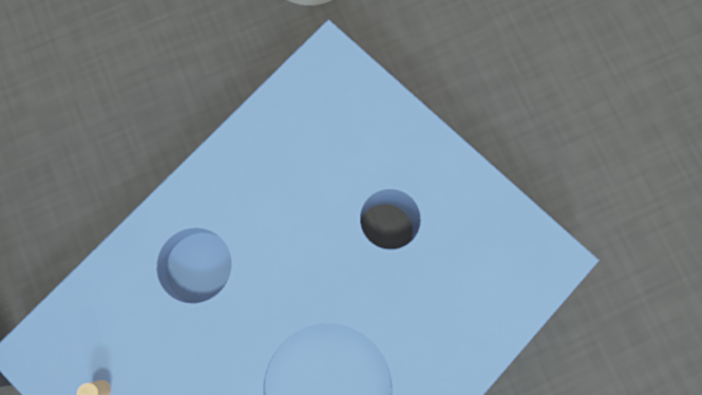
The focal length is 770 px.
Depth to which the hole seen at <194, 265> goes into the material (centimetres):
1.7 centimeters
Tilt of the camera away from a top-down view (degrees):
9°
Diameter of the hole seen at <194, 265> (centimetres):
2.8 centimeters
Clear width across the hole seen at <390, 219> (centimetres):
2.4 centimeters
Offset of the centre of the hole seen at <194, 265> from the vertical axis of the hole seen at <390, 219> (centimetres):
7.6 centimeters
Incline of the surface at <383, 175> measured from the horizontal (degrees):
0°
